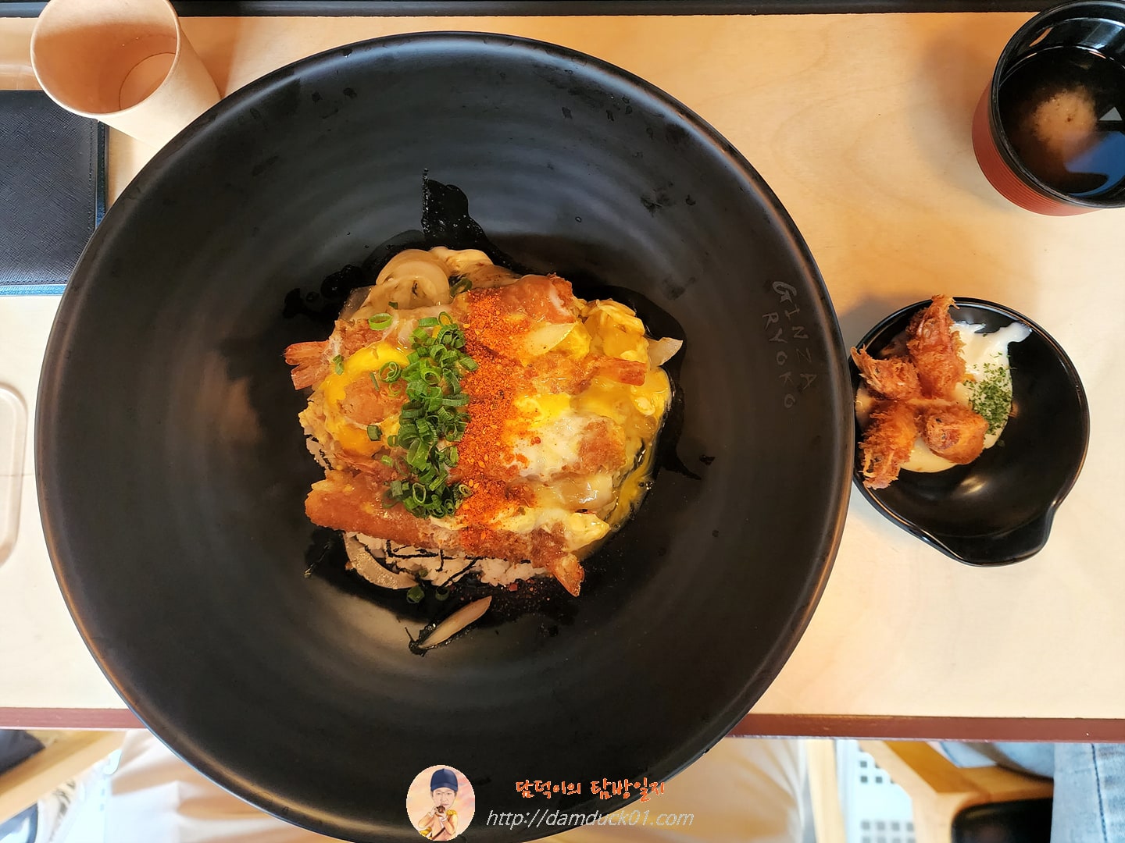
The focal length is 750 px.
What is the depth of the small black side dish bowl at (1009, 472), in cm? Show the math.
Edge pixels: (972, 297), (972, 565)
Actual size ≈ 14.1 cm
Apparent size = 565 - 297 = 268 px
Distance = focal length * actual size / apparent size = 750 * 14.1 / 268 = 39.5 cm
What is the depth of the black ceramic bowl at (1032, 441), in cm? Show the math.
Edge pixels: (972, 297), (972, 565)
Actual size ≈ 14.0 cm
Apparent size = 565 - 297 = 268 px
Distance = focal length * actual size / apparent size = 750 * 14.0 / 268 = 39.2 cm
